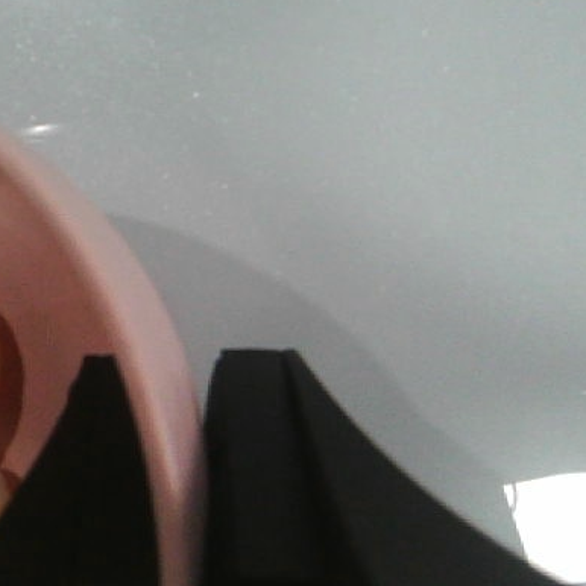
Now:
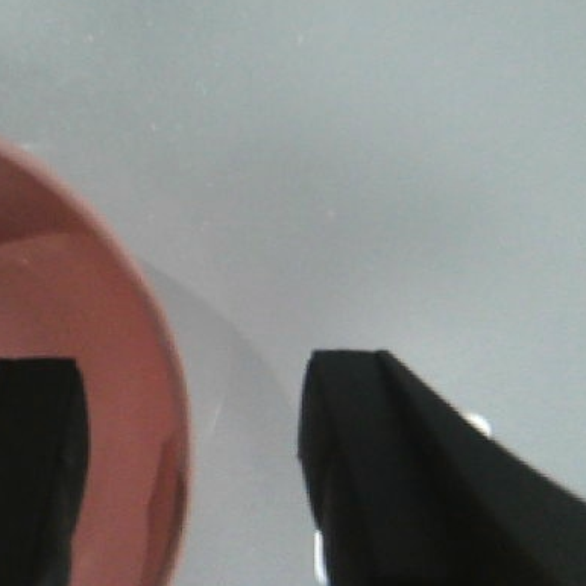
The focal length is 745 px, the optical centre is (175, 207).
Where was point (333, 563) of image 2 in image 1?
on the gripper
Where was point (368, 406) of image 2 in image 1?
on the gripper
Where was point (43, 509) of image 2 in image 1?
on the gripper
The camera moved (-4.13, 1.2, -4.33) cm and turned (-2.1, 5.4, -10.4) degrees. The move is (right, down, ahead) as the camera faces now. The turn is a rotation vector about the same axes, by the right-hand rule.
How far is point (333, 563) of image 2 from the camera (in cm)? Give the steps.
Same point in image 1: it moves with the camera, so can't triangulate
Depth ≈ 8.6 cm
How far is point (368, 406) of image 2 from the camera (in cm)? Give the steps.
Same point in image 1: it moves with the camera, so can't triangulate
Depth ≈ 9.5 cm
